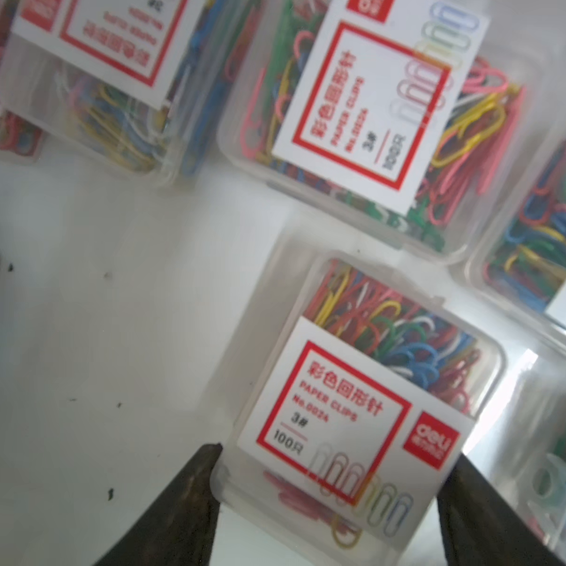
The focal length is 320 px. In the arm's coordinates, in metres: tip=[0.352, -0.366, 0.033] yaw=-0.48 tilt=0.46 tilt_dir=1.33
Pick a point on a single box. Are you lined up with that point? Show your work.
Single box: at (367, 391)
Where the gripper would land: (327, 462)
Offset right in the picture ≈ 0.012 m
Offset up in the picture ≈ 0.025 m
Picture right, in the arm's axes = (cos(yaw), sin(yaw)) = (cos(-0.48), sin(-0.48)) = (0.887, -0.462)
Picture up, in the arm's axes = (-sin(yaw), cos(yaw)) = (0.462, 0.887)
Move = offset right · picture right + offset up · picture up = 0.012 · (0.887, -0.462) + 0.025 · (0.462, 0.887) = (0.022, 0.017) m
Target = tip + move = (0.352, -0.366) + (0.022, 0.017) = (0.374, -0.349) m
Distance to move = √(0.022² + 0.017²) = 0.028 m
Lined up (within 0.02 m)? 0.028 ≥ 0.02, so no
